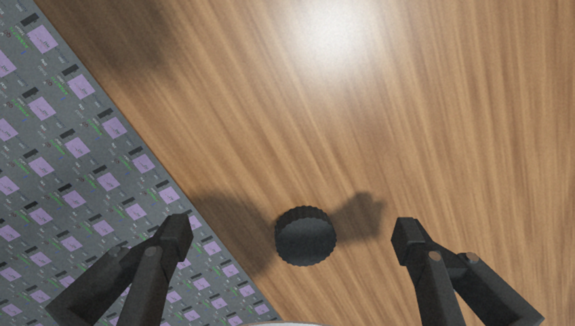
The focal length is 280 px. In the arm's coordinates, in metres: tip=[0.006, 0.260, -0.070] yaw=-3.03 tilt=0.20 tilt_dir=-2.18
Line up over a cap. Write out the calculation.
Cap: at (304, 236)
Where the gripper would land: (286, 199)
Offset right in the picture: about 0.009 m
Offset up in the picture: about -0.017 m
Picture right, in the arm's axes = (cos(yaw), sin(yaw)) = (cos(-3.03), sin(-3.03)) = (-0.994, -0.111)
Picture up, in the arm's axes = (-sin(yaw), cos(yaw)) = (0.111, -0.994)
Move = offset right * picture right + offset up * picture up = 0.009 * (-0.994, -0.111) + (-0.017) * (0.111, -0.994) = (-0.011, 0.016) m
Target = tip + move = (0.006, 0.260) + (-0.011, 0.016) = (-0.005, 0.276) m
Distance to move = sqrt((-0.011)^2 + 0.016^2) = 0.019 m
Lined up before moving (within 0.02 m)? 0.019 < 0.02, so yes
